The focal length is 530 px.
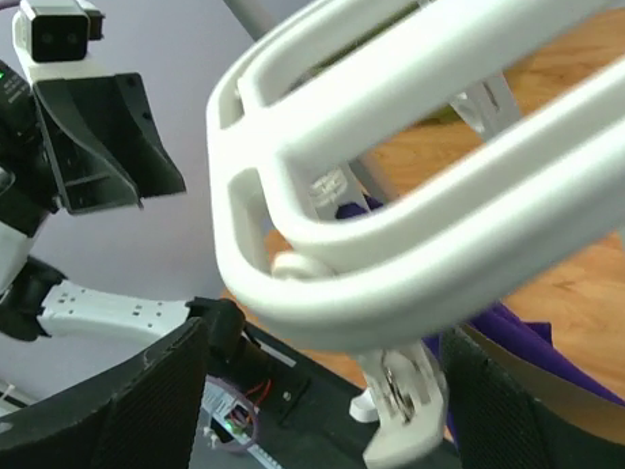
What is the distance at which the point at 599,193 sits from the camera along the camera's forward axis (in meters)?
0.071

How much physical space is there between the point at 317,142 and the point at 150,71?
0.873 metres

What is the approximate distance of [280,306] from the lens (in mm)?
86

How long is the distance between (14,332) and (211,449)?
295 millimetres

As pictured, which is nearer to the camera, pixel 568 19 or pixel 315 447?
pixel 568 19

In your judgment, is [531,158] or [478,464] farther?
[478,464]

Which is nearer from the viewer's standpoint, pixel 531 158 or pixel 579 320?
pixel 531 158

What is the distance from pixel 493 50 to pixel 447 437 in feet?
1.607

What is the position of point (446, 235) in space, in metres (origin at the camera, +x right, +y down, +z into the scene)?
(0.020, 0.000, 0.078)

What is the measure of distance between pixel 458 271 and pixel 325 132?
2.05 inches

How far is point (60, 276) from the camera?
0.649 meters

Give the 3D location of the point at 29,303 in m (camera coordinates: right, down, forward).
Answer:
(-0.334, 0.082, 0.623)

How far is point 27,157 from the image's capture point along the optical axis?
1.565ft

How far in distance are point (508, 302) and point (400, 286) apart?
548mm

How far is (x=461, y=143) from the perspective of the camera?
32.44 inches

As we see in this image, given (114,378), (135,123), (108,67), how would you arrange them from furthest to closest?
(108,67), (135,123), (114,378)

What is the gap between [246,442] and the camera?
67.7cm

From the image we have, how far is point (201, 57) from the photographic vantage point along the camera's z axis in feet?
3.125

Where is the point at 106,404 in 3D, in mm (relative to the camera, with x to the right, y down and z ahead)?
(-32, 27, 82)

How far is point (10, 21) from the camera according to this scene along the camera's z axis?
2.532 feet

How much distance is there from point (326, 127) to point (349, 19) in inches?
2.21

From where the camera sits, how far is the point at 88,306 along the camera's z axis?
0.641 metres

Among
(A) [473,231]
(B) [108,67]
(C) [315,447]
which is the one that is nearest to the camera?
(A) [473,231]
